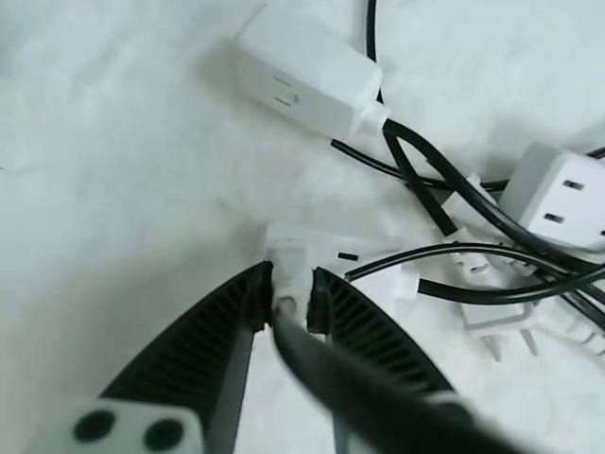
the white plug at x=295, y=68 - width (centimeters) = 3.1
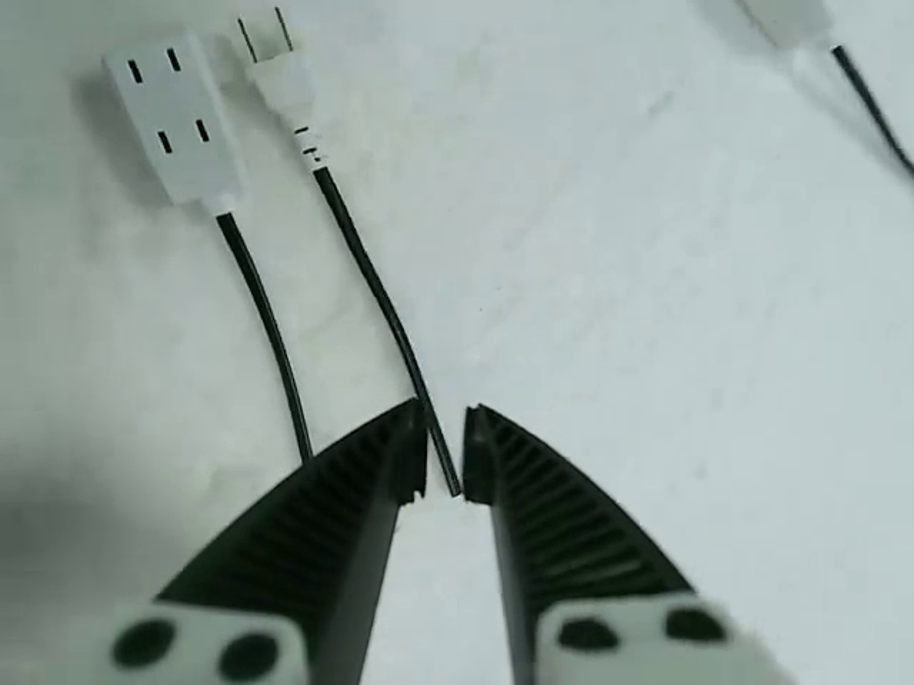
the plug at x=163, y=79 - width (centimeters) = 2.6
